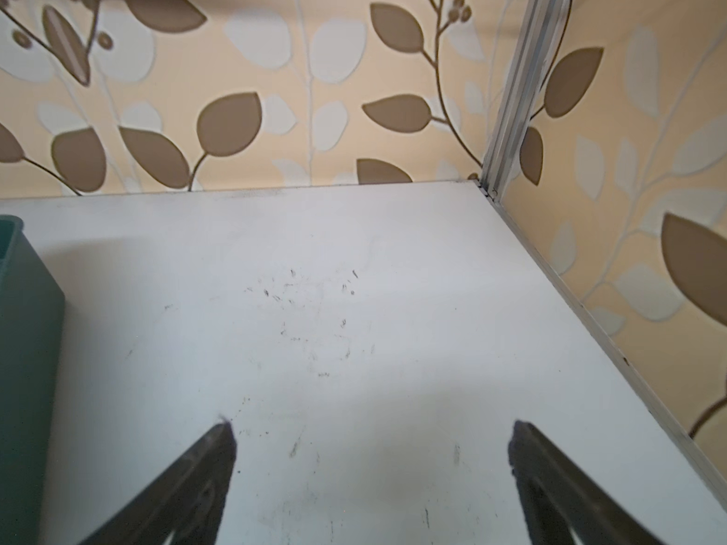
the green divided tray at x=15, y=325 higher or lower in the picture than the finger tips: higher
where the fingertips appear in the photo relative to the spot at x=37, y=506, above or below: above
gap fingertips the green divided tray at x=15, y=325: 27.6 cm
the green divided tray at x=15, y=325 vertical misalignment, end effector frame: down 4.6 cm
